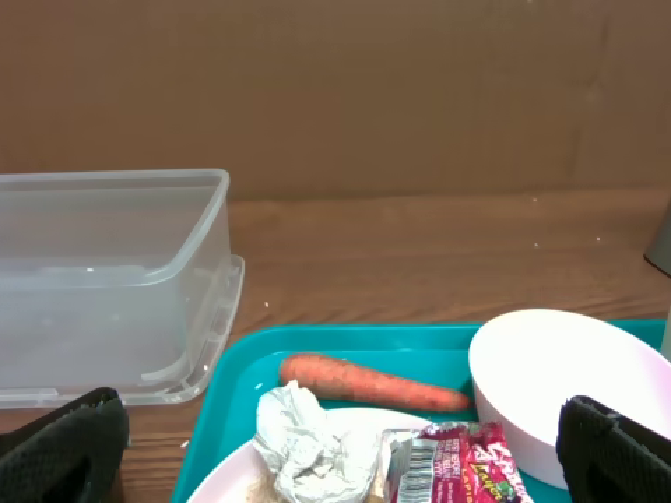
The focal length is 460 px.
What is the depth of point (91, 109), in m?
0.552
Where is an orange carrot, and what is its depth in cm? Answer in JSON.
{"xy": [337, 379], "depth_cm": 29.6}
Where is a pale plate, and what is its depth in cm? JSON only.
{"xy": [235, 474], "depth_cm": 24.9}
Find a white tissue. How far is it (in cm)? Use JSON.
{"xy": [319, 458], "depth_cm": 22.6}
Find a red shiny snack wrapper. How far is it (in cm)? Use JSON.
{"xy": [452, 467], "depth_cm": 21.0}
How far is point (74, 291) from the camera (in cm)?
26.4
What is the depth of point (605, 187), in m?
0.631
